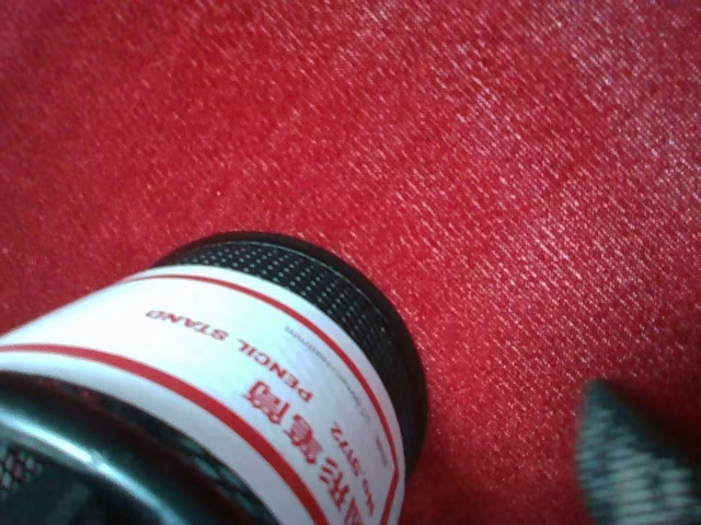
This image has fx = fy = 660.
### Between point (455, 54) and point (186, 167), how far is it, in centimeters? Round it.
6

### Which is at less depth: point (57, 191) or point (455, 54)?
point (455, 54)

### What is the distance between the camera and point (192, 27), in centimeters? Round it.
14

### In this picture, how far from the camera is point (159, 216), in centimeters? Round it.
16

